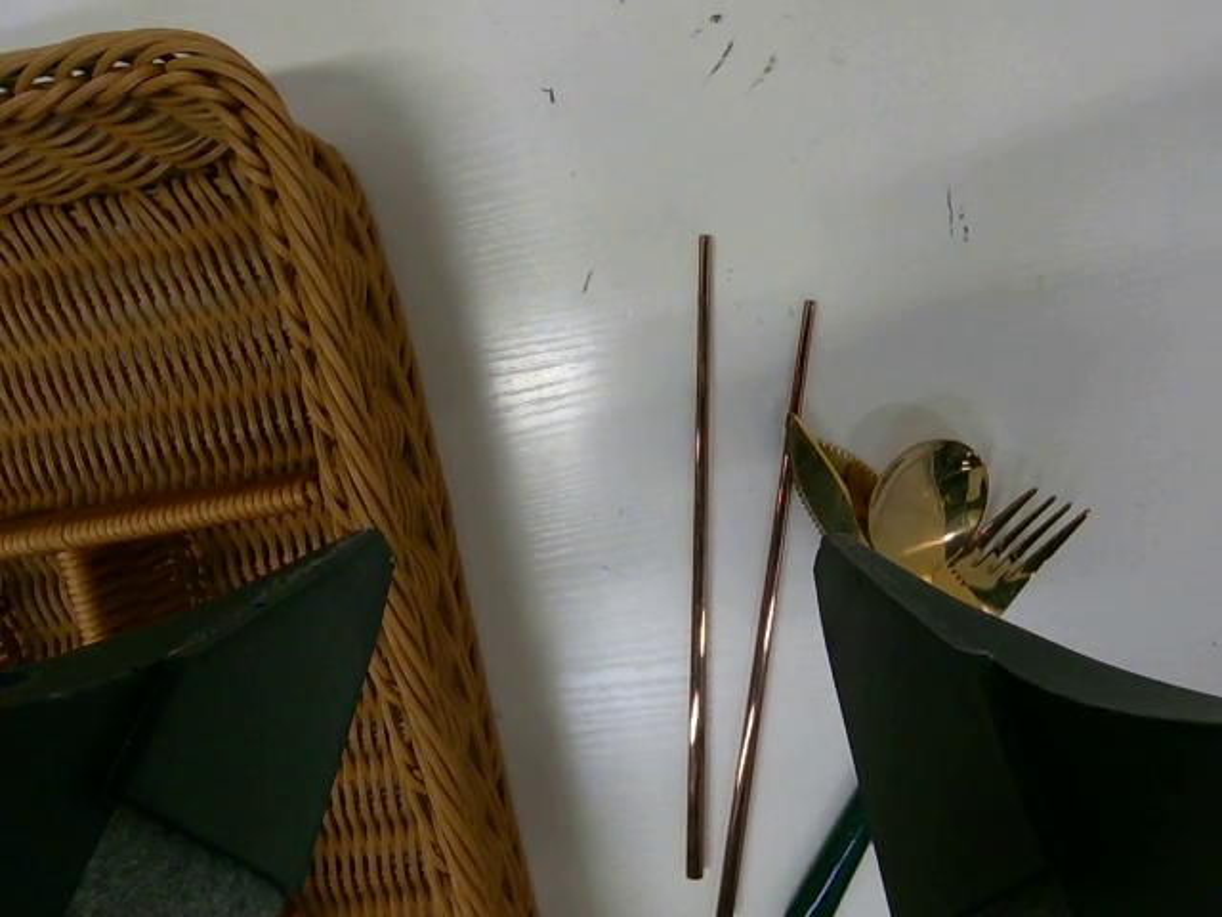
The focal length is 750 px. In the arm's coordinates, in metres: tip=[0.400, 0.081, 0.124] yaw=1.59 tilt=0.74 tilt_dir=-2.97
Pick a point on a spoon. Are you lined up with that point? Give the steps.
Spoon: pixel (930, 495)
Going straight down, the gripper lands at: (656, 464)
Offset right in the picture: about 0.082 m
Offset up in the picture: about -0.003 m
Picture right, in the arm's axes = (cos(yaw), sin(yaw)) = (cos(1.59), sin(1.59)) = (-0.019, 1.000)
Picture up, in the arm's axes = (-sin(yaw), cos(yaw)) = (-1.000, -0.019)
Move = offset right * picture right + offset up * picture up = 0.082 * (-0.019, 1.000) + (-0.003) * (-1.000, -0.019) = (0.001, 0.082) m
New position = tip + move = (0.400, 0.081) + (0.001, 0.082) = (0.401, 0.163) m
Distance to move = sqrt(0.001^2 + 0.082^2) = 0.082 m
Lined up (within 0.02 m)? 0.082 >= 0.02, so no
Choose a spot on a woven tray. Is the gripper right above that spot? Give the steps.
Woven tray: pixel (214, 411)
Going straight down, the gripper lands at: (656, 464)
Offset right in the picture: about -0.156 m
Offset up in the picture: about 0.016 m
Picture right, in the arm's axes = (cos(yaw), sin(yaw)) = (cos(1.59), sin(1.59)) = (-0.019, 1.000)
Picture up, in the arm's axes = (-sin(yaw), cos(yaw)) = (-1.000, -0.019)
Move = offset right * picture right + offset up * picture up = -0.156 * (-0.019, 1.000) + 0.016 * (-1.000, -0.019) = (-0.013, -0.156) m
New position = tip + move = (0.400, 0.081) + (-0.013, -0.156) = (0.387, -0.075) m
Distance to move = sqrt((-0.013)^2 + (-0.156)^2) = 0.157 m
Lined up (within 0.02 m)? 0.157 >= 0.02, so no
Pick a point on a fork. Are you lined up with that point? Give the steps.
Fork: pixel (999, 562)
Going straight down, the gripper lands at: (656, 464)
Offset right in the picture: about 0.112 m
Offset up in the picture: about -0.030 m
Picture right, in the arm's axes = (cos(yaw), sin(yaw)) = (cos(1.59), sin(1.59)) = (-0.019, 1.000)
Picture up, in the arm's axes = (-sin(yaw), cos(yaw)) = (-1.000, -0.019)
Move = offset right * picture right + offset up * picture up = 0.112 * (-0.019, 1.000) + (-0.030) * (-1.000, -0.019) = (0.028, 0.113) m
New position = tip + move = (0.400, 0.081) + (0.028, 0.113) = (0.428, 0.194) m
Distance to move = sqrt(0.028^2 + 0.113^2) = 0.116 m
Lined up (within 0.02 m)? 0.116 >= 0.02, so no
